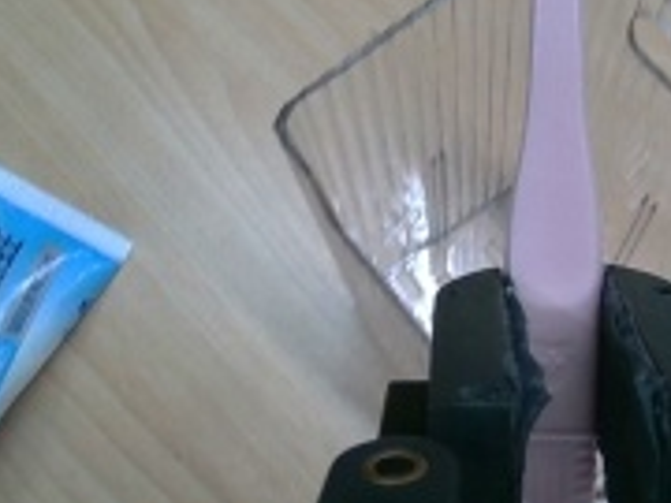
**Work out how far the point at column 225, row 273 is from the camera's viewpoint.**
roughly 0.291 m

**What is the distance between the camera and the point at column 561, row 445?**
roughly 0.092 m

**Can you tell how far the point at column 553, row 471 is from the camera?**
roughly 0.093 m

